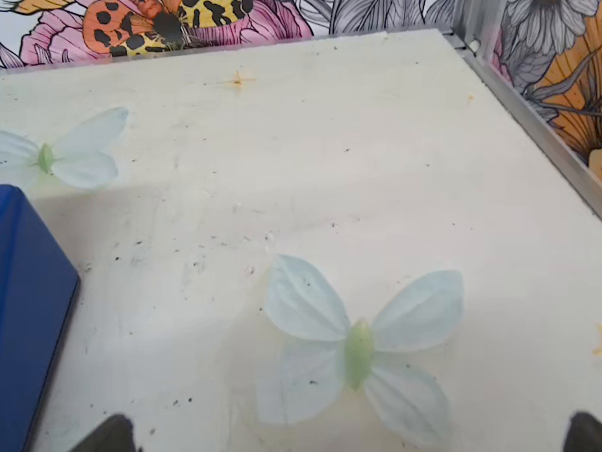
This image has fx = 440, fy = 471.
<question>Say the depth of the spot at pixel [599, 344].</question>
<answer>The z-distance from the camera to the spot at pixel [599, 344] is 230 millimeters.</answer>
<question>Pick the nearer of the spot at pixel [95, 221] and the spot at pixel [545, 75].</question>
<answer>Comparing how far the spot at pixel [95, 221] and the spot at pixel [545, 75] are from the camera, the nearer is the spot at pixel [95, 221].</answer>
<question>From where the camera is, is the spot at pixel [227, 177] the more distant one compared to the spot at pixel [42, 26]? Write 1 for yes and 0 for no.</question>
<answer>0</answer>
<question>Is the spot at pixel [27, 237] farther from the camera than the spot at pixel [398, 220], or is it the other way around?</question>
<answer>Comparing the spot at pixel [27, 237] with the spot at pixel [398, 220], the object at greater depth is the spot at pixel [398, 220].</answer>
